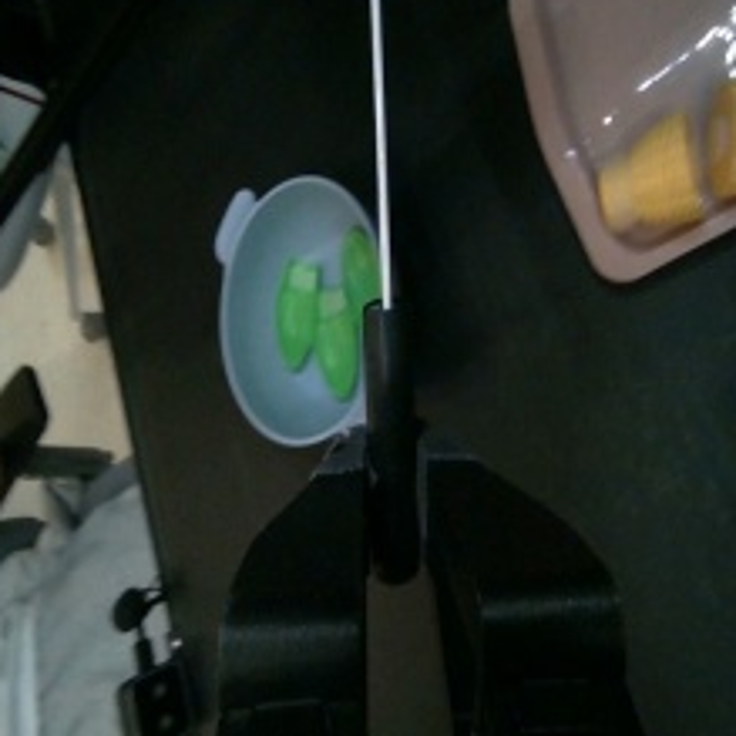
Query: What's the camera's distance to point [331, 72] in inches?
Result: It's 14.6 in away.
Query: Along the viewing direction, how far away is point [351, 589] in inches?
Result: I'd say 2.9 in.
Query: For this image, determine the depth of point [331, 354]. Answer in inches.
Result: I'd estimate 13.2 in.
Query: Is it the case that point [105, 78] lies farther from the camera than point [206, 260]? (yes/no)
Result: yes
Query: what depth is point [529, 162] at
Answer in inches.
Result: 11.9 in from the camera.
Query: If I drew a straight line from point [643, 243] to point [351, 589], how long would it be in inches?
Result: Straight line: 9.6 in.
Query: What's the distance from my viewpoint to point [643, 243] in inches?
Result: About 10.3 in.
